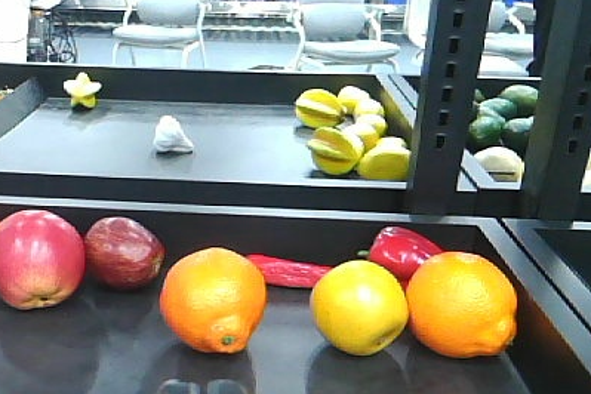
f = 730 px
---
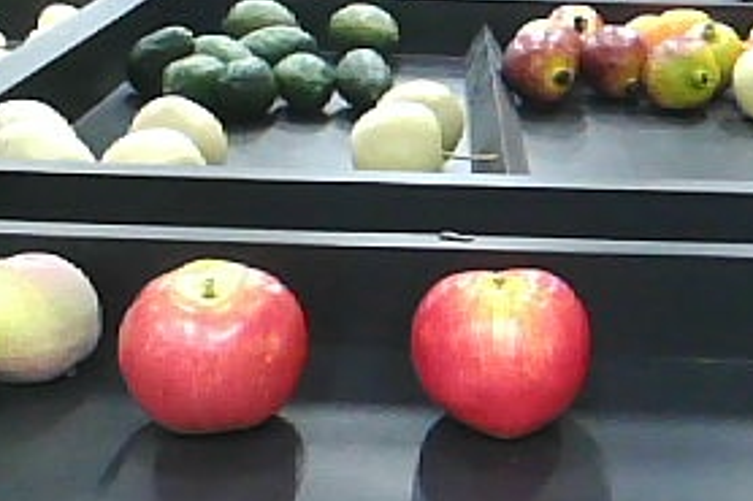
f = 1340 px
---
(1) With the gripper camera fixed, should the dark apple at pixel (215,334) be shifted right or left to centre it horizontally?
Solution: right
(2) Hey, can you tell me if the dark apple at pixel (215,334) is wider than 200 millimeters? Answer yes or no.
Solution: no
